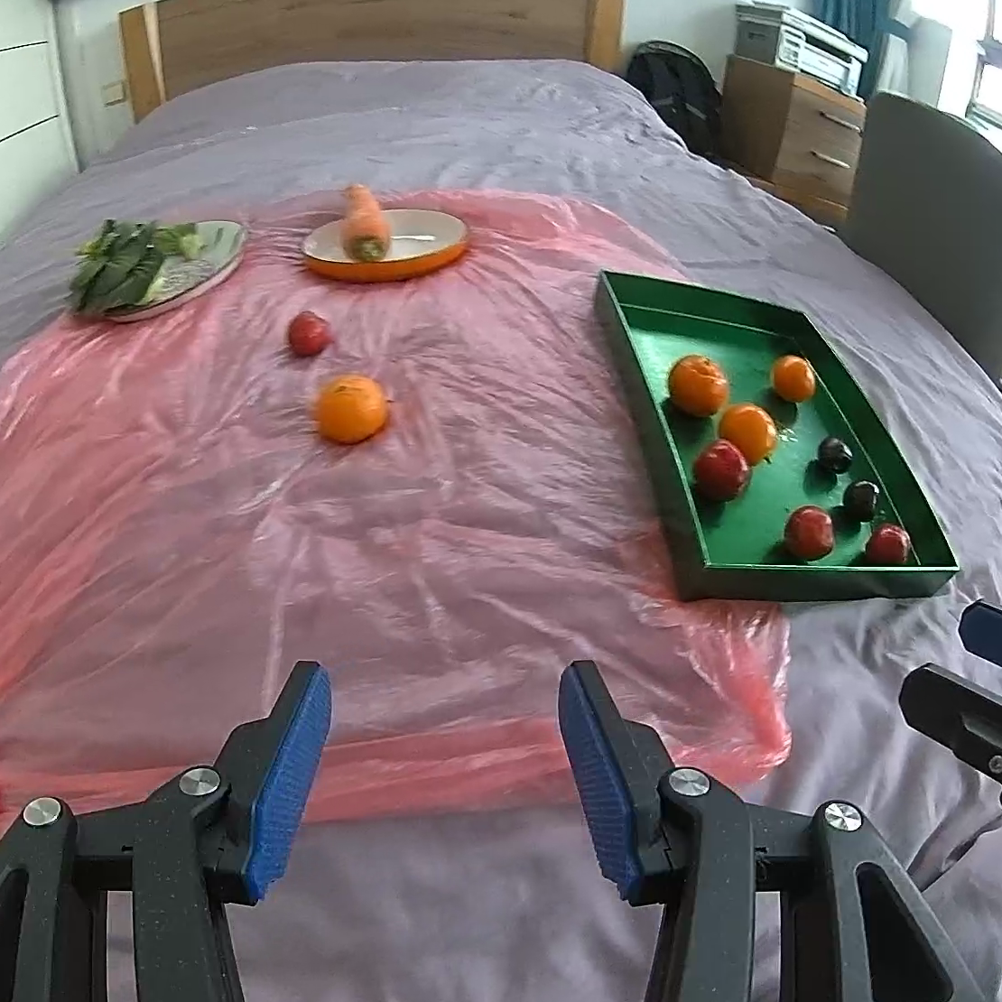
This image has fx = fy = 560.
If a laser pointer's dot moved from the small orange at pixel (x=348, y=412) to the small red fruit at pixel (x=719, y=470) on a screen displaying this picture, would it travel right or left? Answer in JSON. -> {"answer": "right"}
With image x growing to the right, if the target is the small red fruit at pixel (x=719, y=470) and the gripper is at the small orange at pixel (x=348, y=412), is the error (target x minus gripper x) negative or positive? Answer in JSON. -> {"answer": "positive"}
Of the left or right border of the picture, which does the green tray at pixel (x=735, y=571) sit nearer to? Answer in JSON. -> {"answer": "right"}
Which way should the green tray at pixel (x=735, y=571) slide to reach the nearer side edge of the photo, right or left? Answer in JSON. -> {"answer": "right"}
